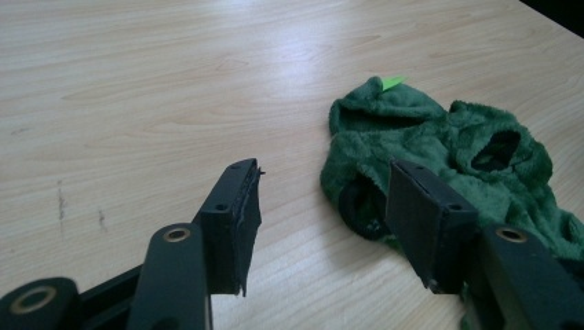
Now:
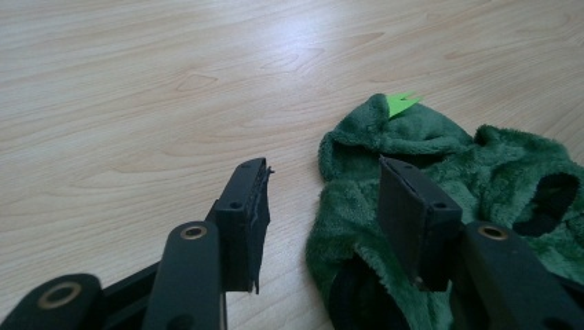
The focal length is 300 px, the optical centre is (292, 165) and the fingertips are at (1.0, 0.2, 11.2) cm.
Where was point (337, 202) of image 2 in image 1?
[343, 145]
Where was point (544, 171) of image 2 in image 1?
[496, 128]
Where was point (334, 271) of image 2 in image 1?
[342, 185]
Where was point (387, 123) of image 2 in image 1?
[381, 94]
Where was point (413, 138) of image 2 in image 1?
[401, 105]
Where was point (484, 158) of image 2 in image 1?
[453, 120]
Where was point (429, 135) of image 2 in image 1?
[413, 104]
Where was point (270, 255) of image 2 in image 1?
[286, 186]
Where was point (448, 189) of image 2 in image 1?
[426, 140]
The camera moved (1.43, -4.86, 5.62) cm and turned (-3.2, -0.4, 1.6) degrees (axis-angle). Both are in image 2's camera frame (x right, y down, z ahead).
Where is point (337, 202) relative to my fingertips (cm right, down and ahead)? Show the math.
Same point in image 1: (343, 145)
Lens distortion: small
With the camera's turn undone = (343, 145) rotated by (3.2, 0.4, -1.6) degrees = (345, 127)
Disparity in y = 127 - 202 = -75 px
Pixels from centre = 127 - 165 = -38 px
Depth = (focal length * move down - pixels from centre * move ahead) / disparity = (300 * (-4.86) - (-38) * 5.62) / (-75) = (-1458 - (-213.56)) / (-75) = -1244.44 / (-75) = 16.6 cm
Right of the camera = (x - centre x) * depth / focal length = (337 - 292) * 16.6 / 300 = 2.5 cm
Down from the camera = (y - centre y) * depth / focal length = (202 - 165) * 16.6 / 300 = 2.0 cm
From the fingertips = (right, down, depth) - fingertips = (2.5, 2.0, 16.6) - (1.0, 0.2, 11.2) = (1.5, 1.8, 5.4) cm
Would closing now pinch that exact spot? no
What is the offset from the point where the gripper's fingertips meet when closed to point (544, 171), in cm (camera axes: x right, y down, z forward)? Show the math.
Same point in image 1: (496, 128)
Lens distortion: small
With the camera's turn undone = (496, 128) rotated by (3.2, 0.4, -1.6) degrees = (500, 105)
Disparity in y = 105 - 171 = -66 px
Pixels from centre = 105 - 165 = -60 px
Depth = (focal length * move down - pixels from centre * move ahead) / disparity = (300 * (-4.86) - (-60) * 5.62) / (-66) = (-1458 - (-337.2)) / (-66) = -1120.8 / (-66) = 17.0 cm
Right of the camera ≈ 14.5 cm
Down from the camera ≈ 0.3 cm
From the fingertips = (right, down, depth) - fingertips = (14.5, 0.3, 17.0) - (1.0, 0.2, 11.2) = (13.5, 0.1, 5.8) cm
Would closing now pinch that exact spot? no
